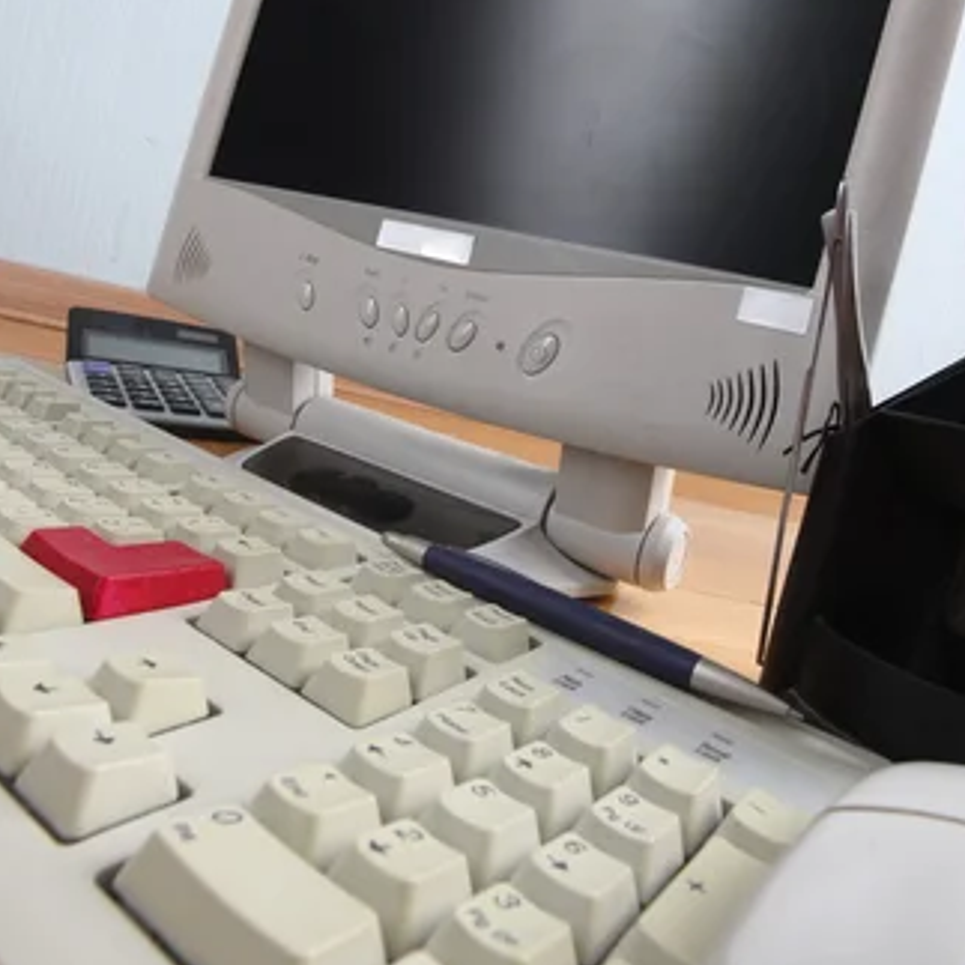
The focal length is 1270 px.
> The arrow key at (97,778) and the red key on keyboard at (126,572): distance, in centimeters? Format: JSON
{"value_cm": 7.4}
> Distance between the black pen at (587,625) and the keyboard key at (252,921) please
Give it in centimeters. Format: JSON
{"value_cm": 13.1}
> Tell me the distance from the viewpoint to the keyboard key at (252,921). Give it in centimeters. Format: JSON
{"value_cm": 15.9}
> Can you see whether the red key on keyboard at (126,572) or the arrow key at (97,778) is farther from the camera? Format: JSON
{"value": "red key on keyboard"}
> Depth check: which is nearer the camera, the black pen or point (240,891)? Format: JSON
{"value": "point (240,891)"}
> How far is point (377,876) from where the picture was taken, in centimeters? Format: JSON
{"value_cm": 16.8}
